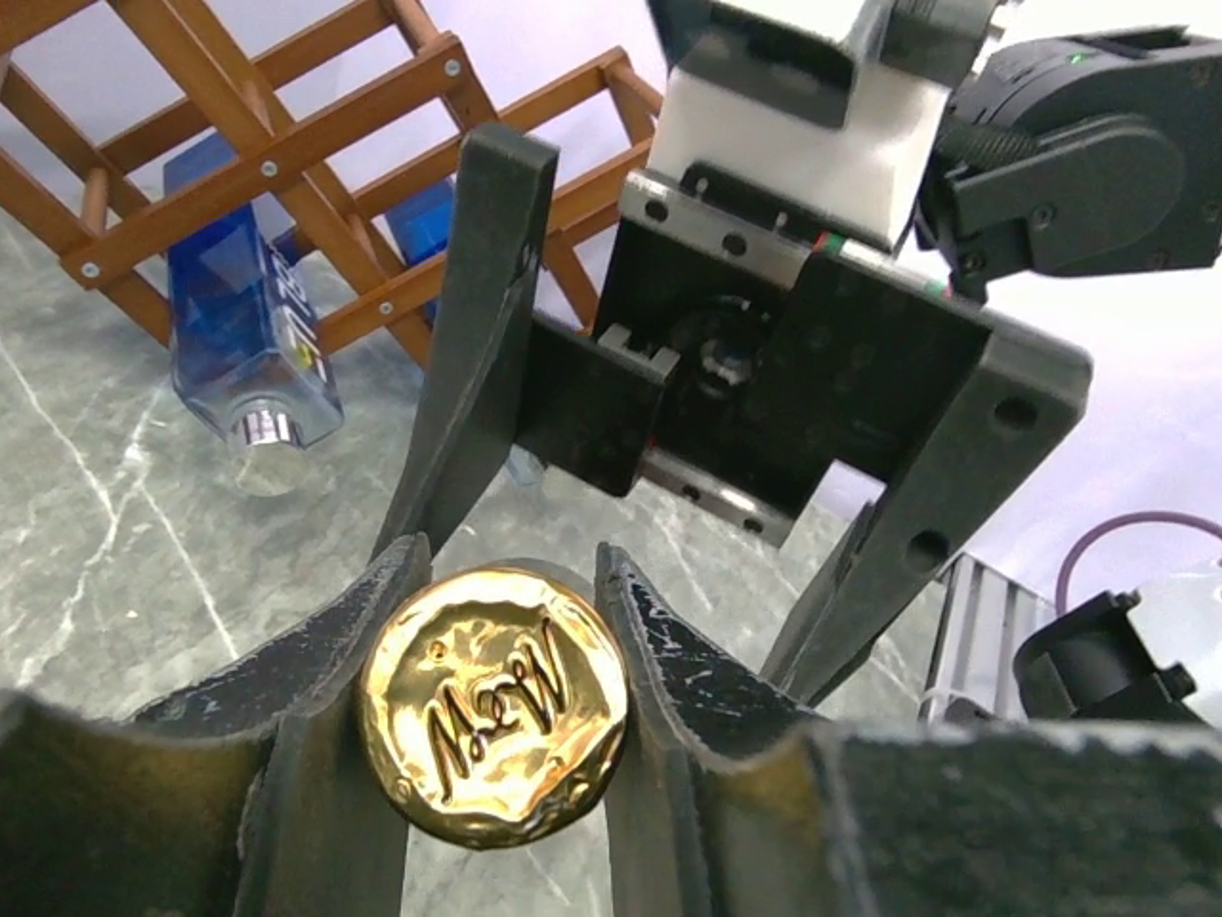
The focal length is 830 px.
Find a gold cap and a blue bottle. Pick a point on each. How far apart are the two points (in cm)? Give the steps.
Gold cap: at (497, 692), depth ~ 8.5 cm
Blue bottle: at (254, 383), depth ~ 37.6 cm
Difference across the image ~ 14.4 cm
Depth difference = 37.6 - 8.5 = 29.1 cm
Straight-line distance = sqrt(difference across the image**2 + depth difference**2) = sqrt(14.4**2 + 29.1**2) = 32.5 cm
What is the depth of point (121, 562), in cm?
38.7
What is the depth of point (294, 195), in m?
0.432
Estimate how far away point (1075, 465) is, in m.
0.618
